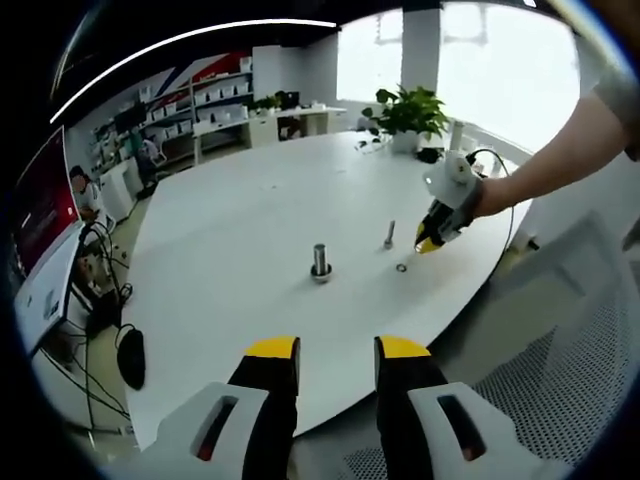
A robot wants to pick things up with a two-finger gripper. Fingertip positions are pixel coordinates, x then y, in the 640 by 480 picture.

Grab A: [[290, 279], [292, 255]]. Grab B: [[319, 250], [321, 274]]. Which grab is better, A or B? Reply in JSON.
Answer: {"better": "B", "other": "misses"}

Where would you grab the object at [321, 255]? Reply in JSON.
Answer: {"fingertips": [[308, 263], [331, 260]]}

